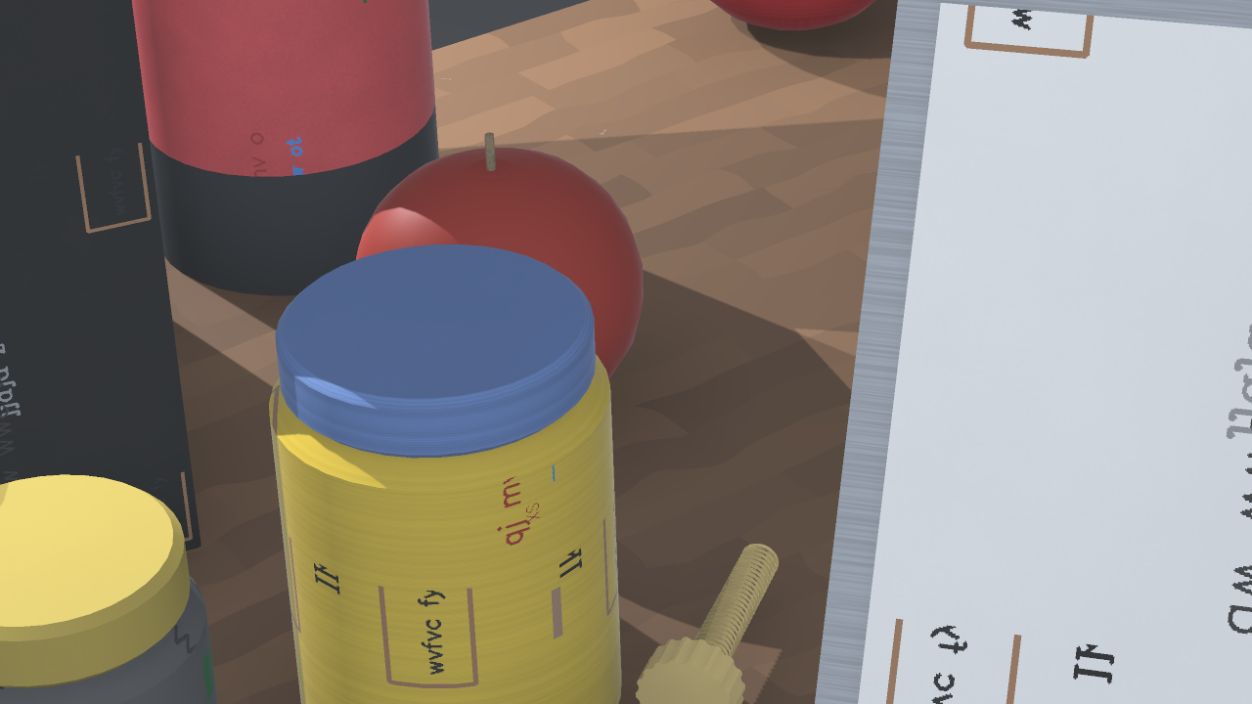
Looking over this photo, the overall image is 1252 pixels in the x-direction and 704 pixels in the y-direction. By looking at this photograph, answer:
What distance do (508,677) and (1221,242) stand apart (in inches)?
7.29

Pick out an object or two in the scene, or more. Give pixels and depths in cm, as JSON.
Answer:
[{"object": "bolt", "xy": [714, 641], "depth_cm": 70.4}]

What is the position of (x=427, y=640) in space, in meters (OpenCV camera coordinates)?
(-0.044, 0.063, 0.653)

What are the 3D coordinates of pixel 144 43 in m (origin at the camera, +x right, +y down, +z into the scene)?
(-0.139, -0.089, 0.860)

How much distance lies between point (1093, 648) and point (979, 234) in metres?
0.09

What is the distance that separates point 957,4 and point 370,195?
0.30 m

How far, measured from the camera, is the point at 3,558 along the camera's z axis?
1.957ft

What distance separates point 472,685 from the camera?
2.166 feet

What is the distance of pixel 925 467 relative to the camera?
610mm

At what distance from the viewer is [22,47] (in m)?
0.69

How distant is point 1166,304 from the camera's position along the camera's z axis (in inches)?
23.62

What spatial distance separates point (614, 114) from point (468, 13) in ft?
5.36

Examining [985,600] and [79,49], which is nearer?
[985,600]

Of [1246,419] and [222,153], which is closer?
[1246,419]

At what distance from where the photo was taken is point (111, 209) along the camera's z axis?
0.71m

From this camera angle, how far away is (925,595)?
60.8 centimetres

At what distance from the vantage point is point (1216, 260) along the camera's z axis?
0.60 metres

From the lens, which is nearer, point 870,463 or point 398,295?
point 870,463
